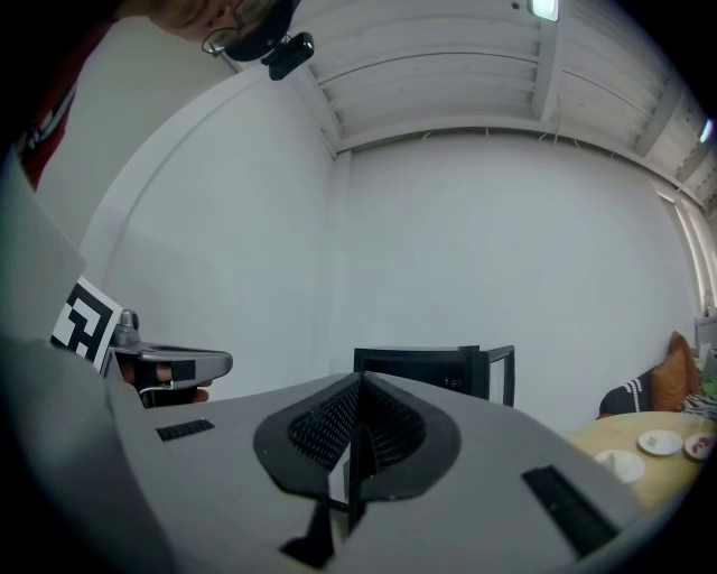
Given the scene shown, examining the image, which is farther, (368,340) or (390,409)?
(368,340)

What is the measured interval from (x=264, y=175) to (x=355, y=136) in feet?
3.523

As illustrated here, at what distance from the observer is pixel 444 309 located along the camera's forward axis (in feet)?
2.775

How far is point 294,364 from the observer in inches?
32.84

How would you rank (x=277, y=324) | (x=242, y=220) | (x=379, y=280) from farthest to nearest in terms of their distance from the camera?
(x=379, y=280), (x=277, y=324), (x=242, y=220)

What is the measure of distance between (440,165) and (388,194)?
0.500 meters

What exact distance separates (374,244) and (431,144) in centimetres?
113.6

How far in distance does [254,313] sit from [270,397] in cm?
70.7

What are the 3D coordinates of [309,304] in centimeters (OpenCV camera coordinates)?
(-32.0, 9.7, 100.9)

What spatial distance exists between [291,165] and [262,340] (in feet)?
3.293

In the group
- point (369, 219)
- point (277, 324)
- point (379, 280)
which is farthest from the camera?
point (369, 219)

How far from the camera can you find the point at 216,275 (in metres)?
0.491

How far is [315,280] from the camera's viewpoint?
3.529 feet

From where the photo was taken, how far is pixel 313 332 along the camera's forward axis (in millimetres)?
996

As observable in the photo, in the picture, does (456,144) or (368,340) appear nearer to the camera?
(368,340)

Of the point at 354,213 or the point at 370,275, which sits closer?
the point at 370,275

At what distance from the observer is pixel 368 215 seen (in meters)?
1.168

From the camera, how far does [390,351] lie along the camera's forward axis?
51.4 cm

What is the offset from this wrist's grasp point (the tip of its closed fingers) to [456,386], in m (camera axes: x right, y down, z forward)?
(0.305, 0.255, 0.342)

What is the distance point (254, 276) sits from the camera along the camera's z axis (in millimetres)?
655

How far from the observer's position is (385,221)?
110.5 centimetres

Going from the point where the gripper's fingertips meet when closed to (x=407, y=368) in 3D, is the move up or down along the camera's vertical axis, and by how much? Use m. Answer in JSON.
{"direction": "down", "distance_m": 0.203}

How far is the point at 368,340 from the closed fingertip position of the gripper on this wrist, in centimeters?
86.9

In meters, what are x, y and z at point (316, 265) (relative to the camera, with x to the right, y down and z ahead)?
(-0.302, -0.156, 1.099)

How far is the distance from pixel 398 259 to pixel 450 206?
0.512 m

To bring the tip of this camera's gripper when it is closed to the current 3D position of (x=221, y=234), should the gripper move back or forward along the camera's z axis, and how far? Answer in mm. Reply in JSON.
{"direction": "forward", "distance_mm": 397}

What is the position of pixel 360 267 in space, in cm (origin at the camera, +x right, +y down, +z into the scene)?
(-1.0, -13.6, 107.9)
